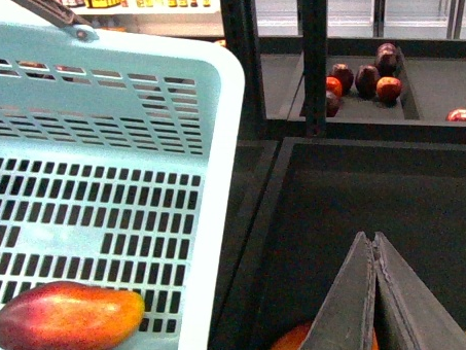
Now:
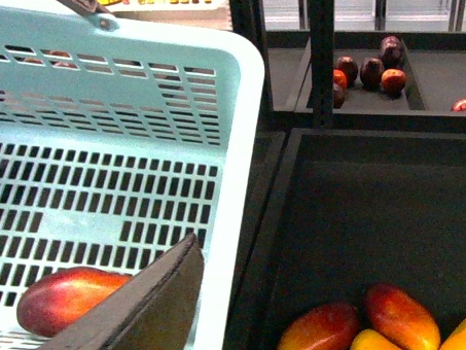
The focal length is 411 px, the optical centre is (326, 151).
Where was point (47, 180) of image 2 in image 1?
[25, 193]
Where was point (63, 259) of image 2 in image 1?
[42, 274]
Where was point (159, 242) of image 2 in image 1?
[142, 254]
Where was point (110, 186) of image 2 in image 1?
[91, 198]
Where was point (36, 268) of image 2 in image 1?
[13, 283]
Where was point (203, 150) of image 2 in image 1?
[185, 160]
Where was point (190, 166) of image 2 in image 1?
[173, 176]
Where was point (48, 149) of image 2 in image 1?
[26, 162]
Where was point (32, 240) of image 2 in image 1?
[9, 255]
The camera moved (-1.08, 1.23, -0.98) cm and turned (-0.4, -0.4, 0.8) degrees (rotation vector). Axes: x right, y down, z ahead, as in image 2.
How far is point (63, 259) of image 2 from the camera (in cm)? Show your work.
Same point in image 1: (42, 274)
Lens distortion: small
Corrected for the turn = (42, 274) rotated by (0.4, 0.4, -0.8) degrees = (49, 274)
Parallax in y = 274 - 259 = 15 px
Pixels from centre = 274 - 151 = 123 px
Depth = (focal length * move down - pixels from centre * move ahead) / parallax = (411 * 1.23 - 123 * (-0.98)) / 15 = (505.53 - (-120.54)) / 15 = 626.07 / 15 = 41.7 cm
